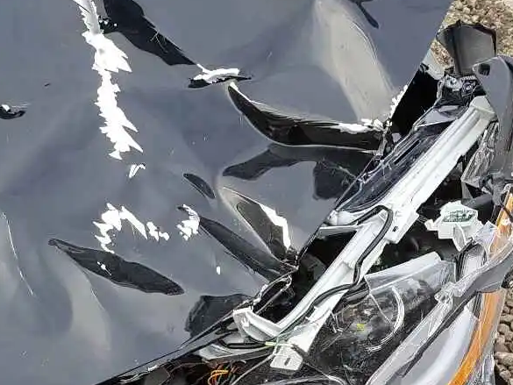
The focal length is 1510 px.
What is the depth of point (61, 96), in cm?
130.2
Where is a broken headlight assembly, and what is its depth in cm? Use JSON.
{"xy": [350, 324], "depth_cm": 133.2}
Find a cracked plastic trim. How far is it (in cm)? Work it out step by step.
Position in the image: (366, 243)
Opposite edges: (273, 366), (489, 105)
Size in pixels = √((489 - 273)² + (366 - 105)²) = 339 px
True size ≈ 30.5 cm
Depth = focal length × true size / size in pixels = 1510 × 30.5 / 339 = 135.9 cm
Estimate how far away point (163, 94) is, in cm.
133.6
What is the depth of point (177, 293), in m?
1.254
